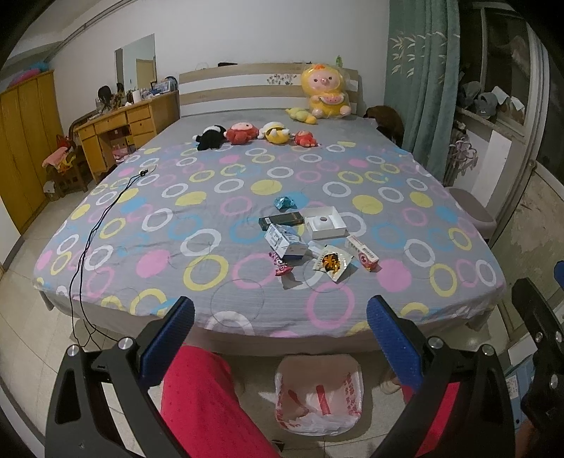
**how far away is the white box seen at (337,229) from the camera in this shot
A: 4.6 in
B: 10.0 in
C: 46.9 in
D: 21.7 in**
D

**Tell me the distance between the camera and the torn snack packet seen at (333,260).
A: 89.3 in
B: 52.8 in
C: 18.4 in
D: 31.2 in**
C

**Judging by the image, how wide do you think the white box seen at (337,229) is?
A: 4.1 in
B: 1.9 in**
A

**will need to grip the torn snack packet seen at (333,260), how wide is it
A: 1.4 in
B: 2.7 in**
B

